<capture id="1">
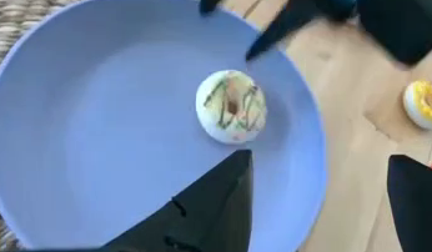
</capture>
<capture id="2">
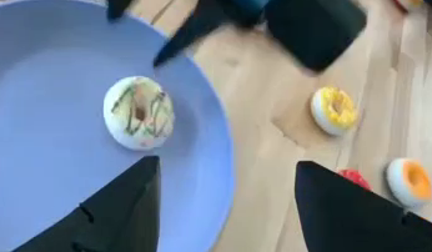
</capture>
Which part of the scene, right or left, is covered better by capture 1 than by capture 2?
left
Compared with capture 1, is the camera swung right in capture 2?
yes
